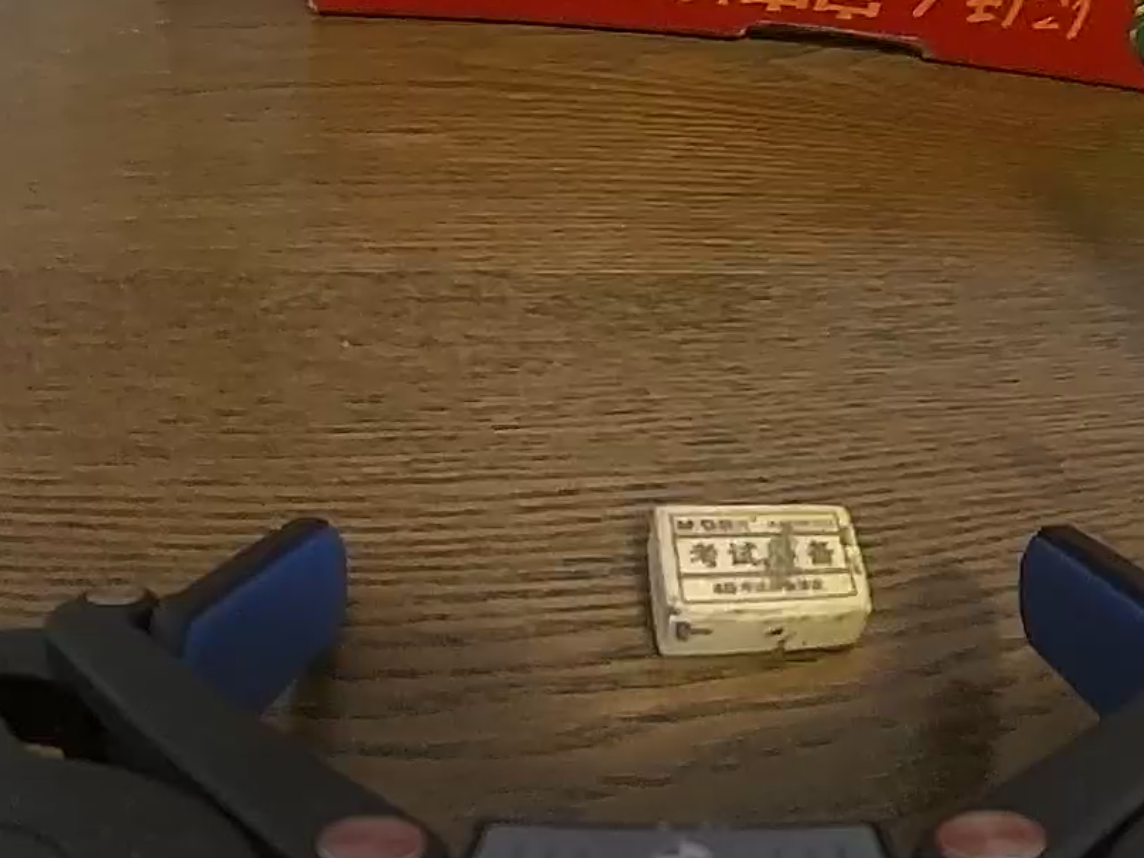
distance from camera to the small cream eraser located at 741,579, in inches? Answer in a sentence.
The camera is separated from the small cream eraser located at 741,579 by 5.9 in.
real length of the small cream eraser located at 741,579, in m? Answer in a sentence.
The real-world length of the small cream eraser located at 741,579 comes to approximately 0.032 m.
